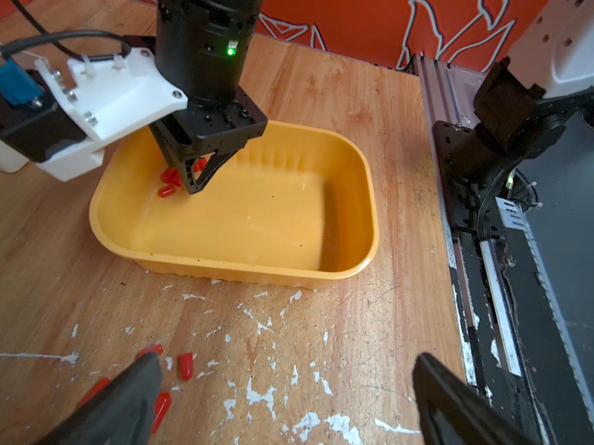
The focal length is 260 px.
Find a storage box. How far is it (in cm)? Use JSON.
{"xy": [269, 223], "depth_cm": 29.5}
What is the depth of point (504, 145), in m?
0.305
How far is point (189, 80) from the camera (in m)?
0.170
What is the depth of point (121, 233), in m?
0.241
